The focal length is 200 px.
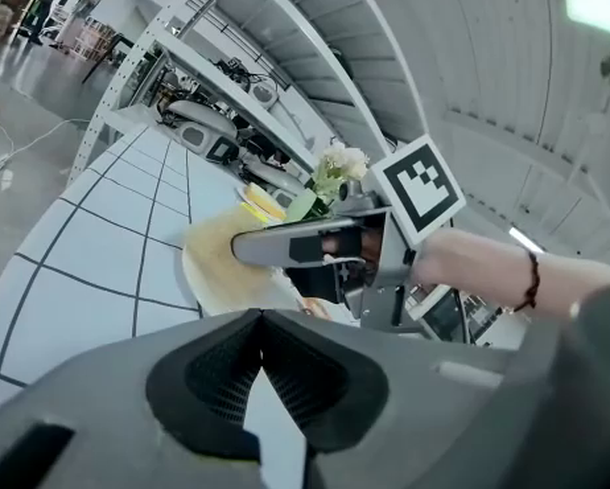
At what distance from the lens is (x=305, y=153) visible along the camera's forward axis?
0.982 m

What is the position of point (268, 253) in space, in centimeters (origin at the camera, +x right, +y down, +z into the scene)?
(-2.8, 0.7, 15.7)

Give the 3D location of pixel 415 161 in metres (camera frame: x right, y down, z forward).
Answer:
(0.085, -0.058, 0.137)

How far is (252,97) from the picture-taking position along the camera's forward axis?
0.821m

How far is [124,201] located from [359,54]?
1646 millimetres

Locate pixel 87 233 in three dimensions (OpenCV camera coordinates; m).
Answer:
(-0.162, -0.002, 0.097)

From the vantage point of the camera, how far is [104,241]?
4.23 inches

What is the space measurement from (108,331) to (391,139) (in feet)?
6.545

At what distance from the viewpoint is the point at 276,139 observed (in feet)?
2.993

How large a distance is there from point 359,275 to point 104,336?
0.656 ft

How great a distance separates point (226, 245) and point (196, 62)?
0.761 m

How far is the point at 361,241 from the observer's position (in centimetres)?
15.9

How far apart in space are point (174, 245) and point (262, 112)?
2.588 ft

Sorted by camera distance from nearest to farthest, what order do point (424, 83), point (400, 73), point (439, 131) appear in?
point (400, 73)
point (424, 83)
point (439, 131)

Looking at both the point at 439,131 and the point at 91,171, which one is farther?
the point at 439,131

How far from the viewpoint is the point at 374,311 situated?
0.549ft

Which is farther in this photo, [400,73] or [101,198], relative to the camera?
[400,73]

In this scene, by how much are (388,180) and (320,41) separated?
3.111 ft

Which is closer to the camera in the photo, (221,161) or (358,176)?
(358,176)

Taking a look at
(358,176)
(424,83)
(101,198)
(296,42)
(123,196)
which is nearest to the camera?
(101,198)

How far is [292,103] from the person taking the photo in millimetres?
4028

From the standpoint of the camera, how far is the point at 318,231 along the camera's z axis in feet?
0.488

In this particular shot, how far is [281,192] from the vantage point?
1.231 meters
